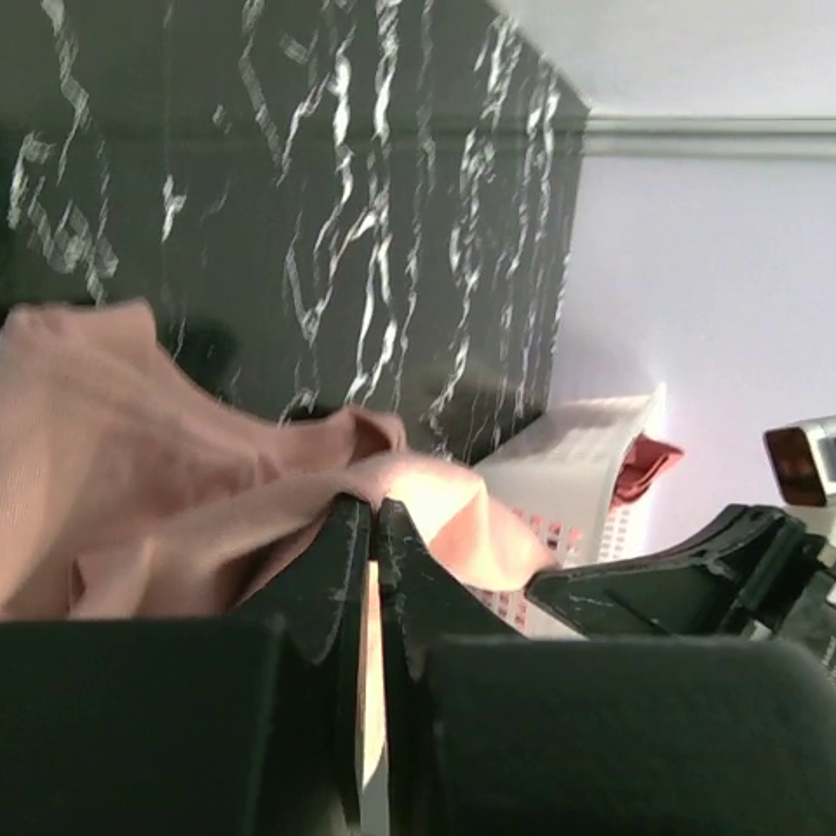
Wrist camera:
Which half of the photo would you search to find the part of the cloth near (124, 497), right or left?
Answer:
left
Would shoving the basket near (552, 474) leftward bring it closer to the middle of the picture?
Answer:
yes
